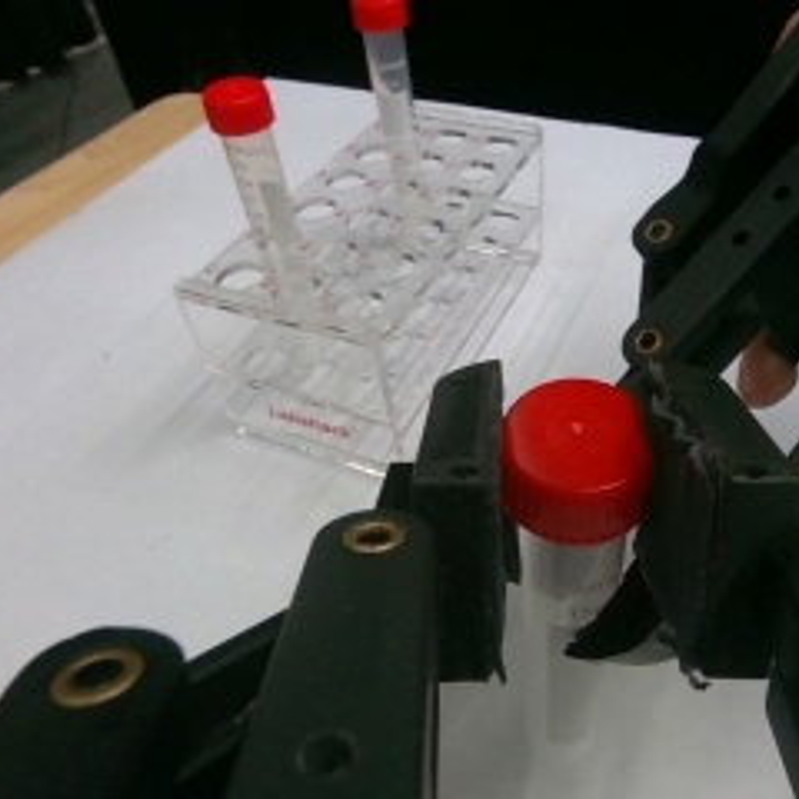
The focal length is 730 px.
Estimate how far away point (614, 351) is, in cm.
32.7
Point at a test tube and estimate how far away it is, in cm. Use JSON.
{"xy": [238, 108], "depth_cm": 22.4}
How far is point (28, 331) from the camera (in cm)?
34.5
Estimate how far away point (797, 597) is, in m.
0.07
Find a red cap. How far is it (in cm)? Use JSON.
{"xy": [570, 441], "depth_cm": 8.7}
